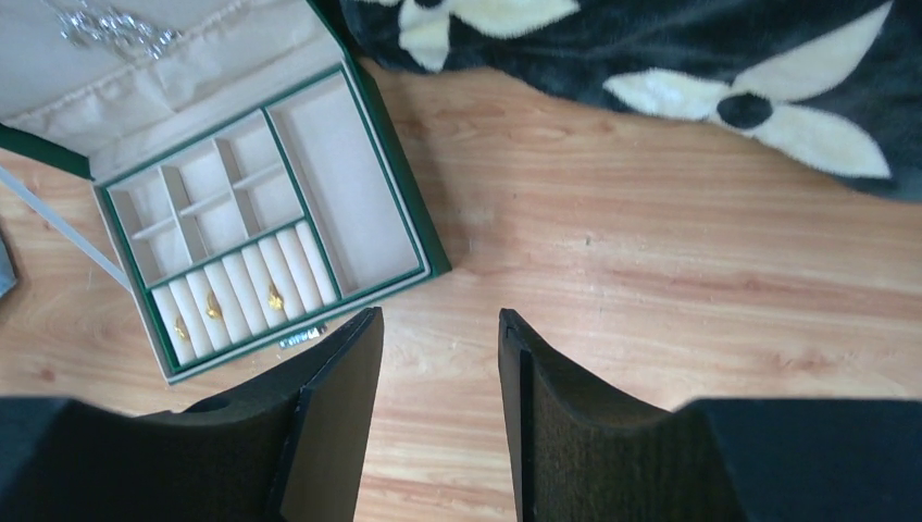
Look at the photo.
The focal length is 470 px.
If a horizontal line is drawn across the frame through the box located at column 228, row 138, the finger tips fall below it.
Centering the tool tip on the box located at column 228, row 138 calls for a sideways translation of 0.167 m to the left.
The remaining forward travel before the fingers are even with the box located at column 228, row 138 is 0.214 m.
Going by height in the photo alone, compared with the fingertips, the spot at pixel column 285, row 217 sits higher.
